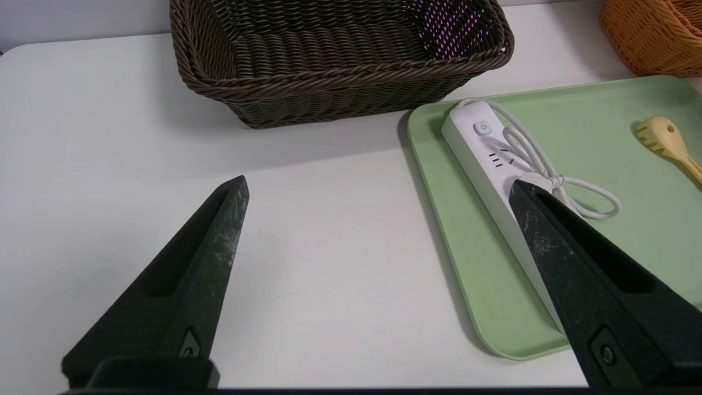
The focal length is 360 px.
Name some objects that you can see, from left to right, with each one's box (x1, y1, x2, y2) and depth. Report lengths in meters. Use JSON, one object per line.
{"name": "dark brown wicker basket", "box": [170, 0, 513, 128], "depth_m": 0.403}
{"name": "green tray", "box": [407, 76, 702, 360], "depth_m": 0.408}
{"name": "white power strip", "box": [441, 101, 563, 332], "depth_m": 0.357}
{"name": "orange wicker basket", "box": [600, 0, 702, 77], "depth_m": 0.417}

